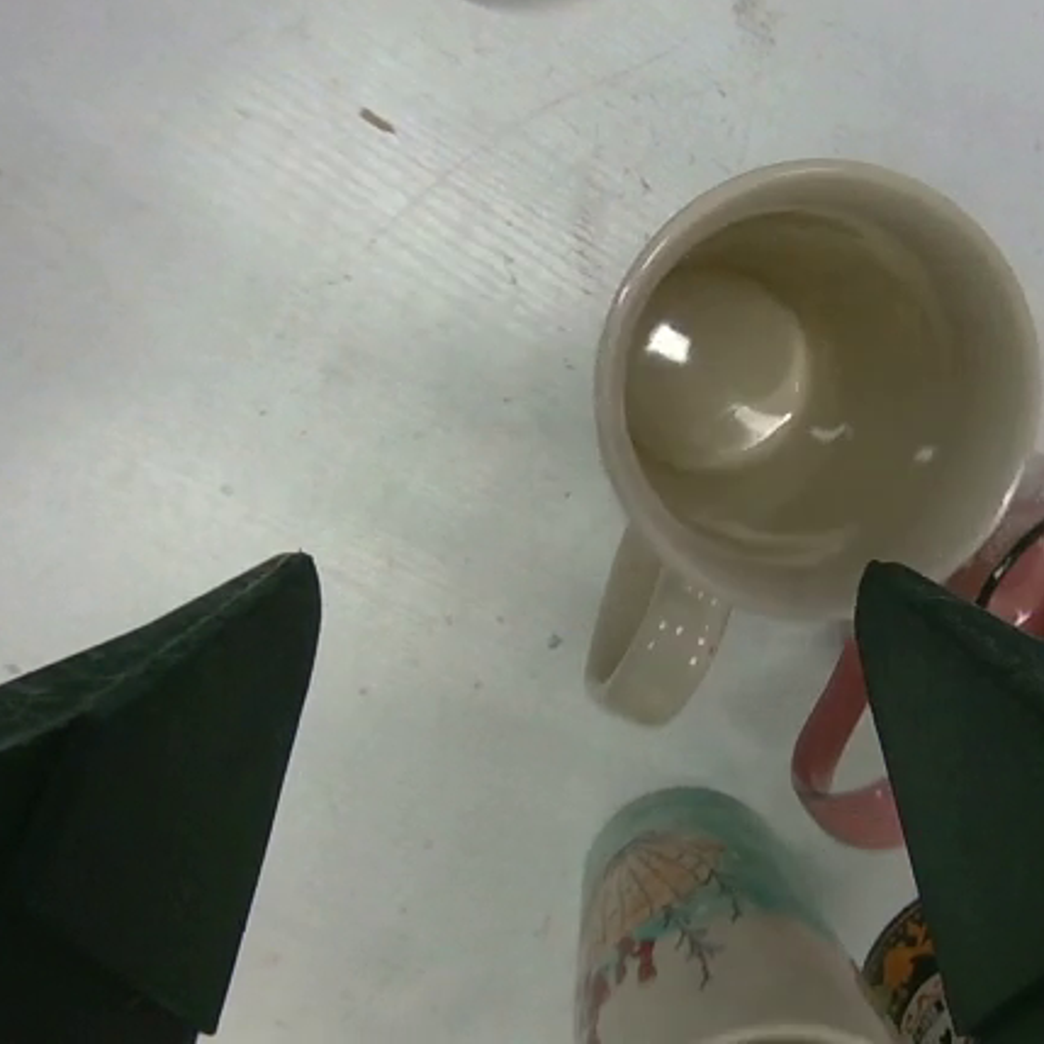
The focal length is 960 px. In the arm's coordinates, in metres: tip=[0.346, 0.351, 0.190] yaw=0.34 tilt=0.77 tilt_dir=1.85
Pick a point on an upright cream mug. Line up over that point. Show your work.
Upright cream mug: pixel (818, 375)
Going straight down, the gripper lands at: (564, 461)
Offset right in the image ≈ 0.083 m
Offset up in the image ≈ 0.030 m
Image right, in the arm's axes = (cos(yaw), sin(yaw)) = (cos(0.34), sin(0.34)) = (0.943, 0.333)
Image up, in the arm's axes = (-sin(yaw), cos(yaw)) = (-0.333, 0.943)
Move = offset right × image right + offset up × image up = 0.083 × (0.943, 0.333) + 0.030 × (-0.333, 0.943) = (0.068, 0.056) m
Target = tip + move = (0.346, 0.351) + (0.068, 0.056) = (0.414, 0.407) m
Distance to move = √(0.068² + 0.056²) = 0.088 m
Lined up before moving (within 0.02 m)? 0.088 ≥ 0.02, so no
